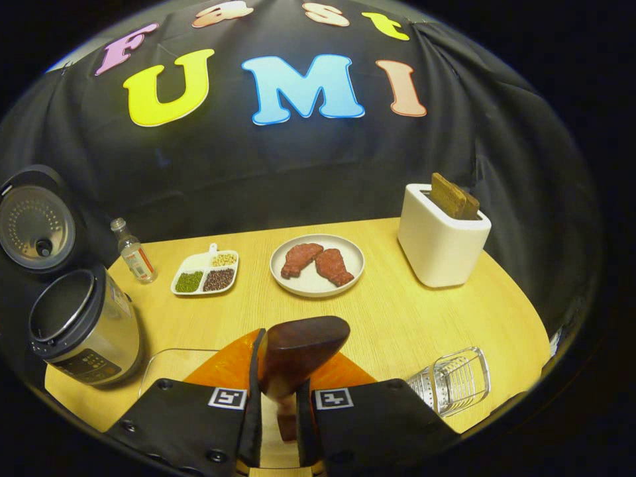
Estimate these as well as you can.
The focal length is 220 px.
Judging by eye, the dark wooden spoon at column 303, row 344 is 6.8 centimetres from the camera.
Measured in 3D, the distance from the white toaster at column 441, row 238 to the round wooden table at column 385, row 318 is 18.2 centimetres.
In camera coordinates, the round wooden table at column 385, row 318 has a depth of 33.7 centimetres.
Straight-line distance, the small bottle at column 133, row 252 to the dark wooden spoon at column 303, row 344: 54.2 centimetres.
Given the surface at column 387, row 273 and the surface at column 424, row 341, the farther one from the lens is the surface at column 387, row 273.
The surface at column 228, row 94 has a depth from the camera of 45.0 centimetres.
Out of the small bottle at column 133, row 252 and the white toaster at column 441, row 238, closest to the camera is the white toaster.
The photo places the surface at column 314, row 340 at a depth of 7.0 centimetres.
